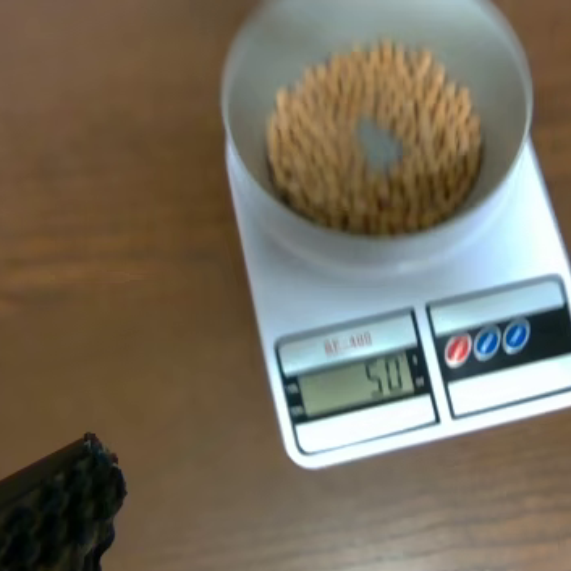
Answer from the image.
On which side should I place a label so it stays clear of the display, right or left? Left
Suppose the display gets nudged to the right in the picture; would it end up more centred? No
